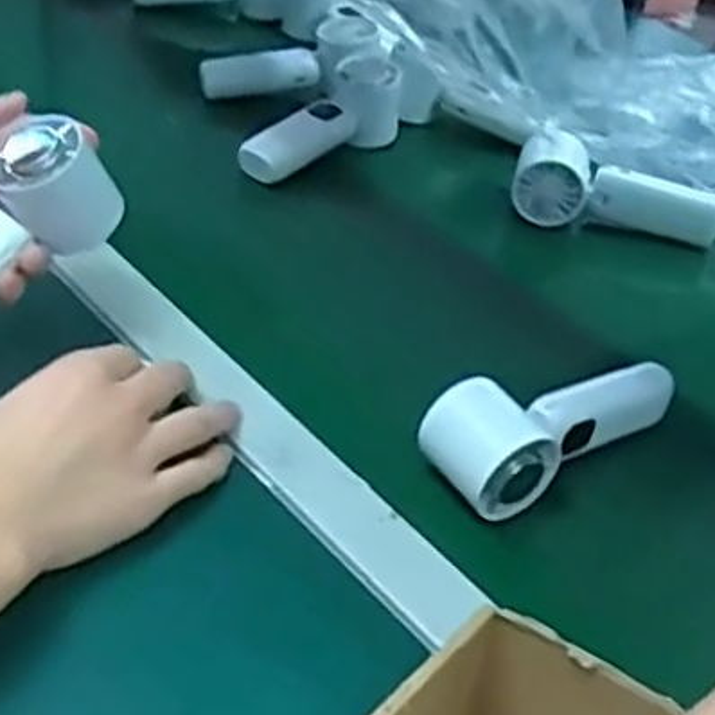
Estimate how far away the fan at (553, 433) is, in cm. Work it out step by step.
Edges: (462, 496), (662, 364)
True span ≈ 13.0 cm
Span in pixels = √((662 - 462)² + (496 - 364)²) = 240 px
Focal length ≈ 1060 px
Depth = focal length · true span / span in pixels = 1060 · 13.0 / 240 = 57.4 cm
